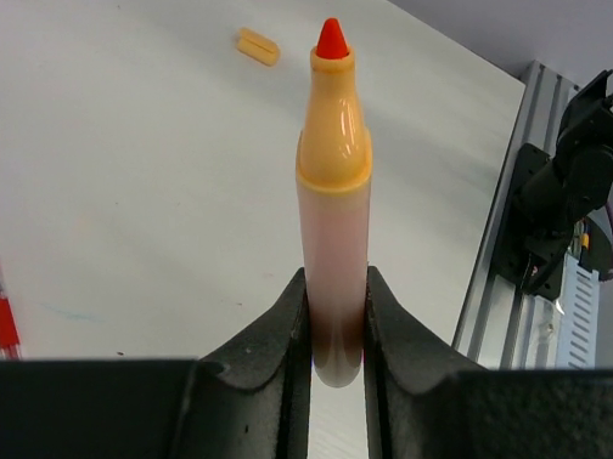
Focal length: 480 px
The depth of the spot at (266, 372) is 75 mm.
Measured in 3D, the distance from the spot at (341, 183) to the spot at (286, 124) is 381 mm.
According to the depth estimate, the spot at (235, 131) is 431 mm from the camera.
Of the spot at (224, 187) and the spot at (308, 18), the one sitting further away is the spot at (308, 18).
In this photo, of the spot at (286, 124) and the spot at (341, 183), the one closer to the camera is the spot at (341, 183).
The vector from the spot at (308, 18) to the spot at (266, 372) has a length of 553 mm.
